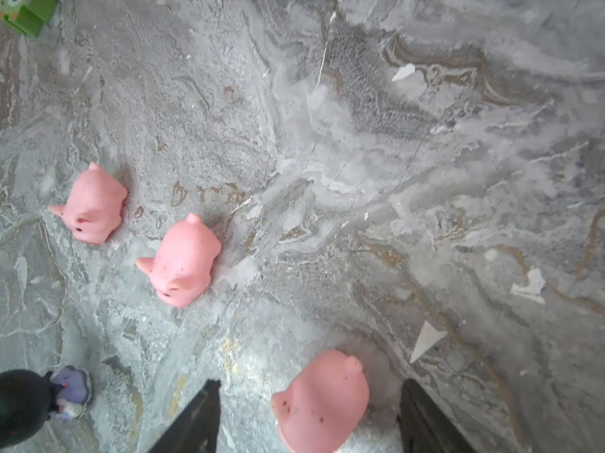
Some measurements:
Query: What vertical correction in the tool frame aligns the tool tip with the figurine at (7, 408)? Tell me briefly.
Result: Move the gripper 49 mm down.
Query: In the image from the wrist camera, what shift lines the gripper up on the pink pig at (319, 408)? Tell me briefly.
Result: Go 2 mm right and 24 mm down.
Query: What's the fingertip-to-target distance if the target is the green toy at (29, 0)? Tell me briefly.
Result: Roughly 427 mm.
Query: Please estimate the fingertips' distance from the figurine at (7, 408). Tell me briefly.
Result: My estimate: 162 mm.
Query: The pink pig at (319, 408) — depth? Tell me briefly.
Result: That's 117 mm.
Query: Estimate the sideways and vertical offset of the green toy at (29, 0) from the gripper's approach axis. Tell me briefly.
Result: Shift 281 mm left and 152 mm up.
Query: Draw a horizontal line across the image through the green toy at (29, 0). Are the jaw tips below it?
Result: Yes.
